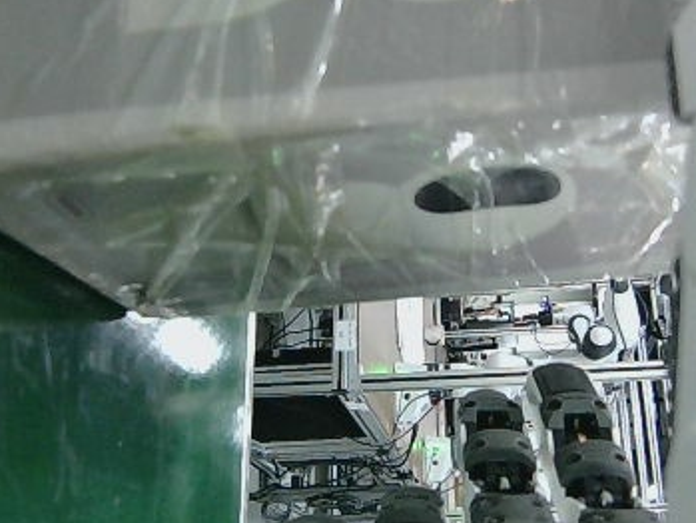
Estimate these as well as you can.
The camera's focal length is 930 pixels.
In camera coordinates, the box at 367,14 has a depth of 106 millimeters.
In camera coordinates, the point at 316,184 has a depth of 123 millimeters.
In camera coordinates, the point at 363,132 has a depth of 102 millimeters.
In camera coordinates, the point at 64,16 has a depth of 119 millimeters.
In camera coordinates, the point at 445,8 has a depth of 104 millimeters.
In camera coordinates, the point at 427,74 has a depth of 99 millimeters.
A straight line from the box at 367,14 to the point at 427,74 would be 12 millimeters long.
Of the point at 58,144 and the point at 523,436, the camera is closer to the point at 58,144.
